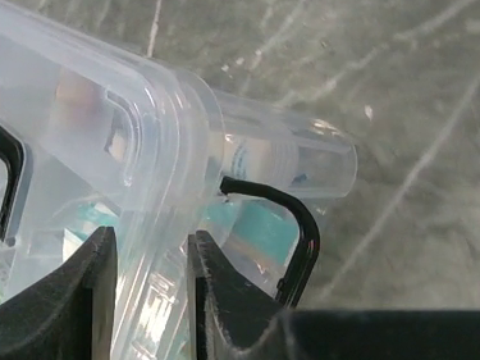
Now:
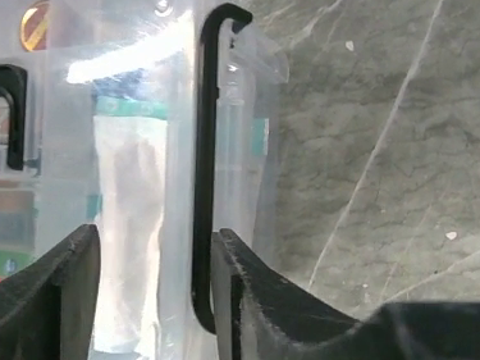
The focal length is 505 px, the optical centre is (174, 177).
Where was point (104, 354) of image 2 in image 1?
out of view
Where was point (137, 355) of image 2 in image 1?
out of view
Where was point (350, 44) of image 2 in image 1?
[369, 110]
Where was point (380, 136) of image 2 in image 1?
[378, 221]
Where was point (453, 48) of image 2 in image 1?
[479, 140]
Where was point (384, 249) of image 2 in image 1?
hidden
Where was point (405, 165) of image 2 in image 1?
[396, 260]
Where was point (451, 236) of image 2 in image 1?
hidden
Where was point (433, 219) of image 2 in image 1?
hidden
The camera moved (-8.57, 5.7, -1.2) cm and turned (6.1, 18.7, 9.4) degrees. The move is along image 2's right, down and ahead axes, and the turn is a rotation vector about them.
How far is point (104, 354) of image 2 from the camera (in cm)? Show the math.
Same point in image 1: out of view, so can't triangulate
Depth ≈ 18.2 cm
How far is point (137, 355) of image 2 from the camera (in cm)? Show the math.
Same point in image 1: out of view, so can't triangulate
Depth ≈ 17.7 cm
